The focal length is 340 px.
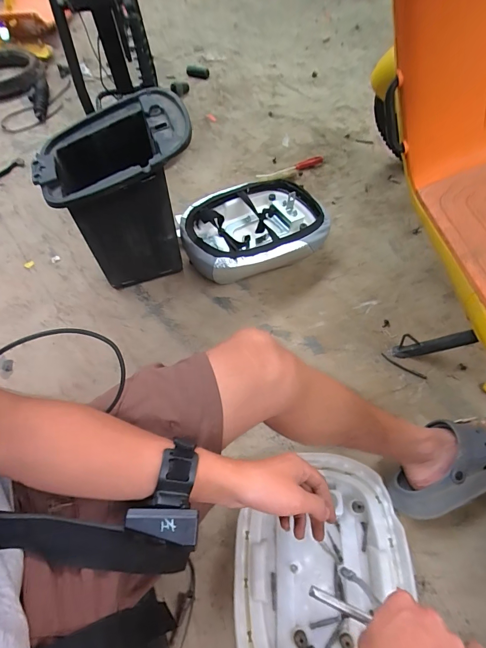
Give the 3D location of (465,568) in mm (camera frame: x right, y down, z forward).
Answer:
(363, 398, 559)

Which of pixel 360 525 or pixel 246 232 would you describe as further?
pixel 246 232

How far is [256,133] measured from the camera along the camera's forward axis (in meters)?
1.162

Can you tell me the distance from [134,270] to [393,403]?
0.639 meters

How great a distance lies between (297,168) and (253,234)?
1.200 ft

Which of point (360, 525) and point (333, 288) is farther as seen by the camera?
point (333, 288)

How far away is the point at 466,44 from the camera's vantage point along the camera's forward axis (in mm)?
589

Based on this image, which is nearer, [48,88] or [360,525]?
[360,525]

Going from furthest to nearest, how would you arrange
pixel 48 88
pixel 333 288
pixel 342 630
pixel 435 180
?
pixel 48 88
pixel 333 288
pixel 435 180
pixel 342 630

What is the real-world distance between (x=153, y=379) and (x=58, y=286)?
0.589 m

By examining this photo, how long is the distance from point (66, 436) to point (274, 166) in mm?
1024

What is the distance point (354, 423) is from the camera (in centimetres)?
51.4

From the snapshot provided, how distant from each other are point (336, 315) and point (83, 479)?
0.637 meters

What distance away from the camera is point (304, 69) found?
1.509 metres

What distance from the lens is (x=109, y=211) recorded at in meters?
0.620

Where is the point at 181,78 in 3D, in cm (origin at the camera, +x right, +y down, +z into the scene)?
(-23.1, -91.6, 127.8)

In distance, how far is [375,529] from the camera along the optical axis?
1.904ft

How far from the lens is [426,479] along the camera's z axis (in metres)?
0.575

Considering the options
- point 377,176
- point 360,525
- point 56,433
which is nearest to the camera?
point 56,433

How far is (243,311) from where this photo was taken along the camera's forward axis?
0.827m

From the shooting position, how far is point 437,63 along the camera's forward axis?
61.6 cm

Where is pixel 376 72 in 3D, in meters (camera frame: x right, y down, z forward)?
(0.328, -0.621, 0.845)

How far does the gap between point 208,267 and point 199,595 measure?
1.987ft
